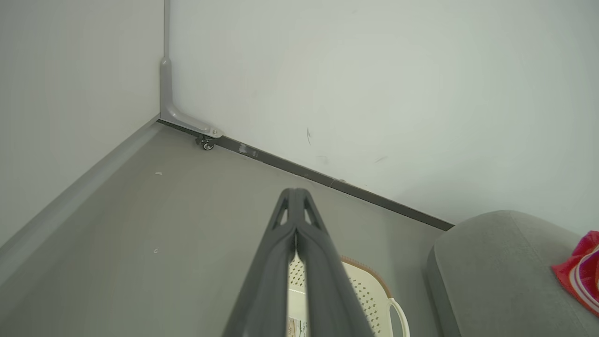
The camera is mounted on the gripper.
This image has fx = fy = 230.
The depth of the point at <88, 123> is 50.0 cm.
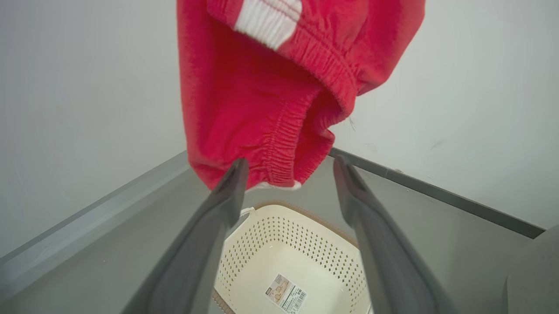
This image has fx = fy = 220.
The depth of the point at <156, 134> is 74.6 cm.
